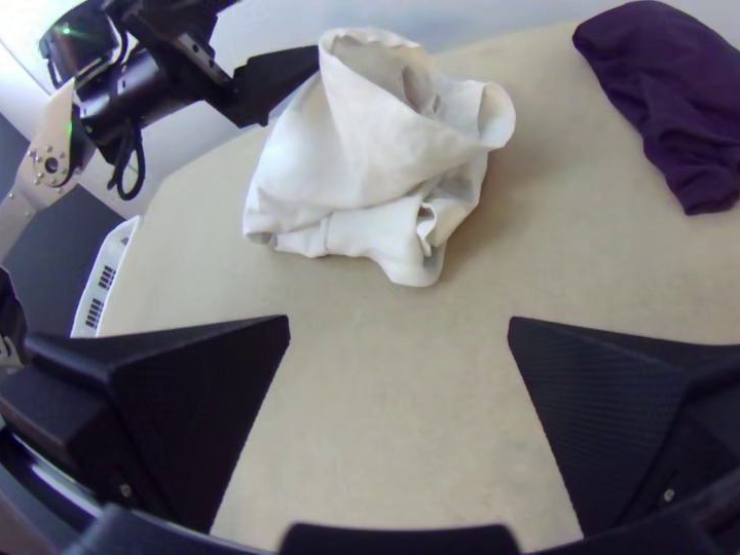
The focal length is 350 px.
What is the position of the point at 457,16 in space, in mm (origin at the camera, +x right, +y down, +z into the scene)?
(144, -444, 470)

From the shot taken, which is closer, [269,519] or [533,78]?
[269,519]

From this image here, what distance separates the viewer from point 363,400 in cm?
27.7

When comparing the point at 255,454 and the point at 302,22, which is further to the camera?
the point at 302,22

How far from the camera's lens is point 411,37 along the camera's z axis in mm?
527

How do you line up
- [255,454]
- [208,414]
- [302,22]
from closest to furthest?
[208,414] → [255,454] → [302,22]

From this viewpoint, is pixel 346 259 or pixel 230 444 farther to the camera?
pixel 346 259

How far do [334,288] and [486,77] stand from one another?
1.006 feet

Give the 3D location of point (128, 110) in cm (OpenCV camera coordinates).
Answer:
(-17.7, -11.1, 18.7)

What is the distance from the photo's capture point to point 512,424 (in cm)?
21.0

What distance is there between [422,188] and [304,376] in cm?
19.8

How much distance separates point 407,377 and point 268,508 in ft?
0.635

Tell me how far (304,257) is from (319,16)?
0.467 m

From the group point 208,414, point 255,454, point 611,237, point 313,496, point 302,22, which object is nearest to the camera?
point 208,414

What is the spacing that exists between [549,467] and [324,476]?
17.8 centimetres

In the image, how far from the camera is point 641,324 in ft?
0.608

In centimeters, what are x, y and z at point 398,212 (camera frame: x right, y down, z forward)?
(2.1, -4.9, 26.4)

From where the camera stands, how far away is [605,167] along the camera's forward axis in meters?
0.241

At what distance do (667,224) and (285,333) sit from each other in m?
0.270

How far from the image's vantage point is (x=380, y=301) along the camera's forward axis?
0.309 meters

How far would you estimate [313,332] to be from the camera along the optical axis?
1.097ft

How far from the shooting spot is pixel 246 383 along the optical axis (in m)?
0.084

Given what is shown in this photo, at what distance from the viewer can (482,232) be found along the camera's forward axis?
0.929 ft
